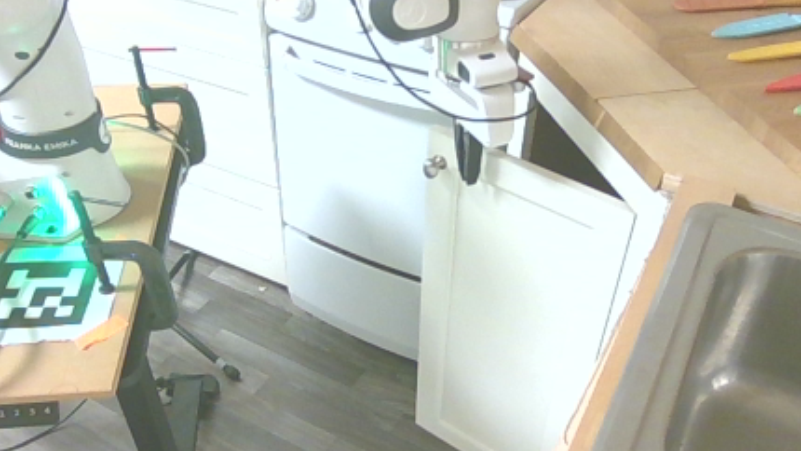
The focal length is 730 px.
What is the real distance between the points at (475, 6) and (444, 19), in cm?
5.1
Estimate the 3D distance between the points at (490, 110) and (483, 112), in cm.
1.0
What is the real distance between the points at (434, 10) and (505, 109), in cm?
15.1
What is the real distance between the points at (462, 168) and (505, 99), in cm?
16.4
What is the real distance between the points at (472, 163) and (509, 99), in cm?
14.8
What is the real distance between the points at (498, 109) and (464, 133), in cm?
10.9
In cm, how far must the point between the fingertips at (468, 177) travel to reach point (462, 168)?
2.2
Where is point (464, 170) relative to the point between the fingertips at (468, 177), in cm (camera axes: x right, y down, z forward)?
-0.7, -0.9, -2.1
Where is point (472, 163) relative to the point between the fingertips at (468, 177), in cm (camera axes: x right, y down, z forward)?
0.4, -2.0, -2.7
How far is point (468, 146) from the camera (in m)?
1.02
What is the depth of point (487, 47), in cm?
93.2
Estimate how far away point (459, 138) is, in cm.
104.5
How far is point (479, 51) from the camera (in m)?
0.93
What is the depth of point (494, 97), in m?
0.91
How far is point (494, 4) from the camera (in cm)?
91.2
